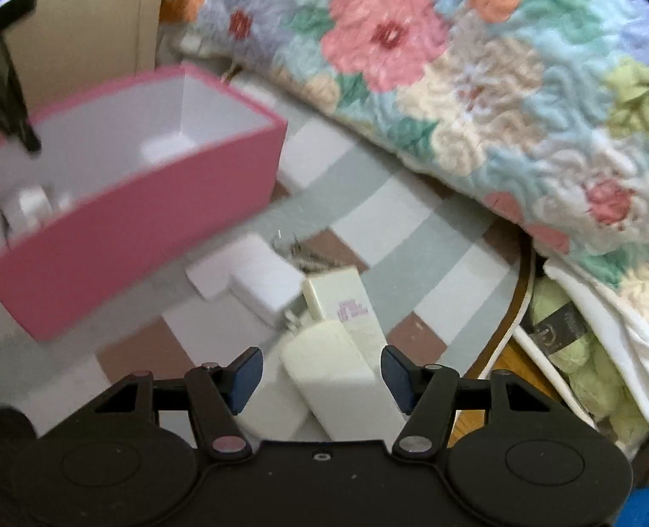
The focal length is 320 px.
(1) Estimate the distance between the camera and the spot at (565, 148). (Unit: centimetres) Leave out the unit.
Solution: 18.5
(2) Measure the straight-line distance from the spot at (551, 352) to the cream block @ (338, 386). (Unit: centimetres) Leave out the unit.
Solution: 27.7
(3) camera distance: the cream block @ (338, 386) less than the striped cloth @ (410, 259)? (Y/N)
Solution: Y
(4) how far away is the spot at (191, 45) from the spot at (565, 148)
(Unit: centimetres) Leave out the unit.
Solution: 50.5
